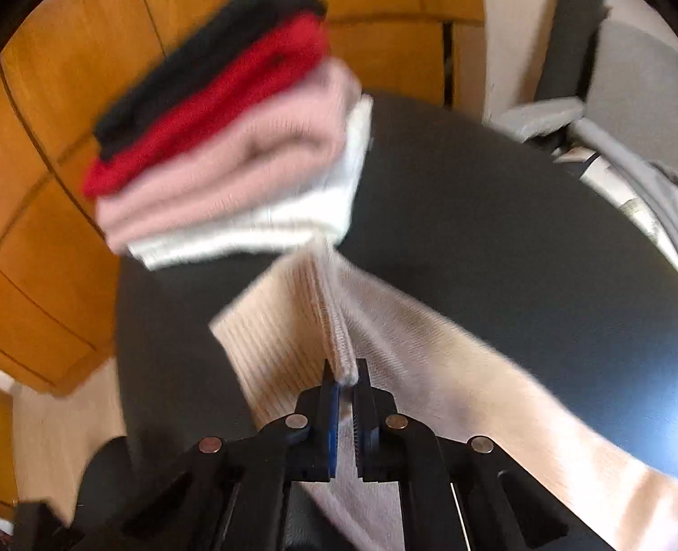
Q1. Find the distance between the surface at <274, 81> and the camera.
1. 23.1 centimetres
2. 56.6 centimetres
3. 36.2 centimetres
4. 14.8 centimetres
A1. 4. 14.8 centimetres

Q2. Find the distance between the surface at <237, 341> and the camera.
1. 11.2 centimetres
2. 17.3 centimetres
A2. 2. 17.3 centimetres

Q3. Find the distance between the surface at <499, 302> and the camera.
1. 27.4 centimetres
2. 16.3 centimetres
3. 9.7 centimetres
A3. 2. 16.3 centimetres

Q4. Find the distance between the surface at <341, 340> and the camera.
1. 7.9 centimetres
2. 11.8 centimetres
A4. 2. 11.8 centimetres

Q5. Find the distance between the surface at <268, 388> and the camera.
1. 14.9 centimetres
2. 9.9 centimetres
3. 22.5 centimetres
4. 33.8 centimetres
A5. 1. 14.9 centimetres

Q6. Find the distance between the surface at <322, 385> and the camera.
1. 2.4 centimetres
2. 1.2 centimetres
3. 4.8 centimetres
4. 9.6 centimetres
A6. 4. 9.6 centimetres

